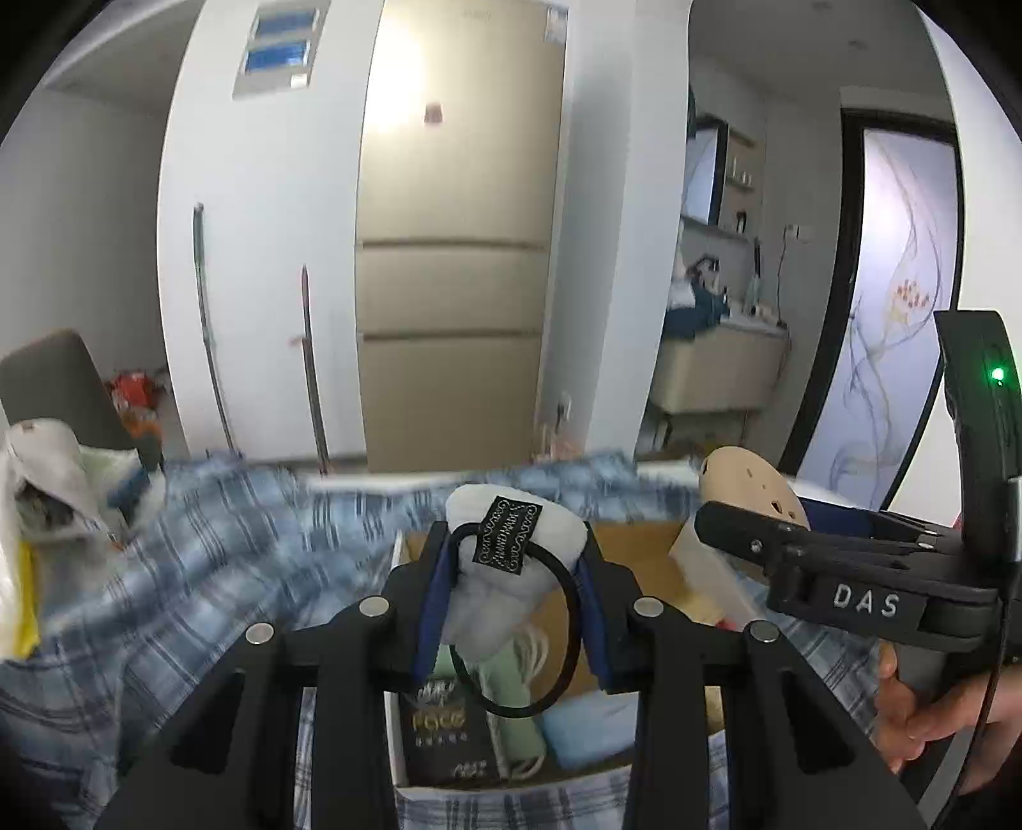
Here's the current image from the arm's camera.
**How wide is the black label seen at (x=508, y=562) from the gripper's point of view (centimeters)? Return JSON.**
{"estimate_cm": 1.5}

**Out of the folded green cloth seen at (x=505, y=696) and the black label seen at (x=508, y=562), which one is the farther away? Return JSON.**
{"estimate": "folded green cloth"}

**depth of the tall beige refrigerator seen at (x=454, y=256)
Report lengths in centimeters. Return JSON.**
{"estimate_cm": 94.0}

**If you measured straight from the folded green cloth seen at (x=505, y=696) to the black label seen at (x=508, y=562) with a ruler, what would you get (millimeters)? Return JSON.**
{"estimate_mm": 133}

